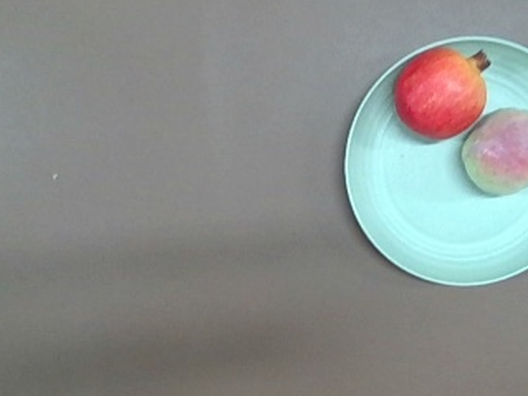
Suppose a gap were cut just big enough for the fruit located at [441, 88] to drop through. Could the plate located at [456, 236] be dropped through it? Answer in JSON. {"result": "no"}
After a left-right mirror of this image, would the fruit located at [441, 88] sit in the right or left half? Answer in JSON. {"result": "left"}
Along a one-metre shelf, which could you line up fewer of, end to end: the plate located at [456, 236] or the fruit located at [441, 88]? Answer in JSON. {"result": "the plate"}
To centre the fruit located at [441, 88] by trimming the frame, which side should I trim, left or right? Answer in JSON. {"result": "left"}
